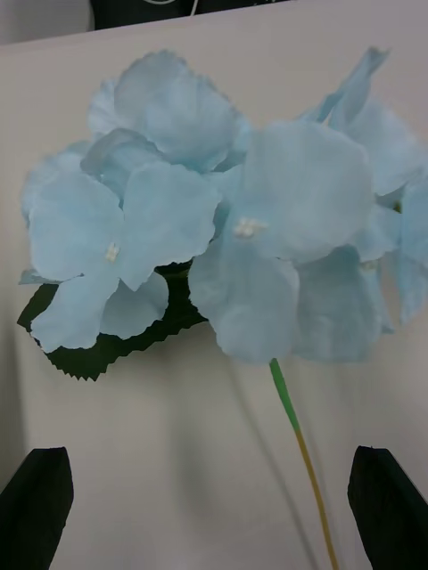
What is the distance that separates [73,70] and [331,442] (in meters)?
0.26

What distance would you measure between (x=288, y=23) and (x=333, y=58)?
0.124ft

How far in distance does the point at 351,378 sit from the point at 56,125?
0.22m

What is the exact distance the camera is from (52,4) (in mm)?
227

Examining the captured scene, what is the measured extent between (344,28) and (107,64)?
153 millimetres

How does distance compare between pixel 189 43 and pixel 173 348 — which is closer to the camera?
pixel 173 348

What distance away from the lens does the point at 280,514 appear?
17.4 centimetres

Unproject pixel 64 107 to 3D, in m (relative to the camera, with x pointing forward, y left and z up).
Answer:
(0.211, 0.090, 0.109)

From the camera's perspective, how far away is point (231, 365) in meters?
0.19

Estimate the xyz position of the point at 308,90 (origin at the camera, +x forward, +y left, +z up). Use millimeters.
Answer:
(215, -60, 121)

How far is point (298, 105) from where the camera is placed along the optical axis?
21.3 cm

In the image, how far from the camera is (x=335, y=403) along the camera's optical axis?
0.602ft

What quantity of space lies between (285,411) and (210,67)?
20.9 cm

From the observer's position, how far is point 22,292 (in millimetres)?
191

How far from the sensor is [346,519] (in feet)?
0.57

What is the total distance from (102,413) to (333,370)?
0.406 feet

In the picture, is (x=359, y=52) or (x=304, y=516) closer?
(x=304, y=516)

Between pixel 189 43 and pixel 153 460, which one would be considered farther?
pixel 189 43

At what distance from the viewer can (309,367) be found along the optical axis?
18.6 centimetres

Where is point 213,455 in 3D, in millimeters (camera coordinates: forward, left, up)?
(178, -1, -87)

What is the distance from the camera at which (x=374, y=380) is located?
18.6 cm
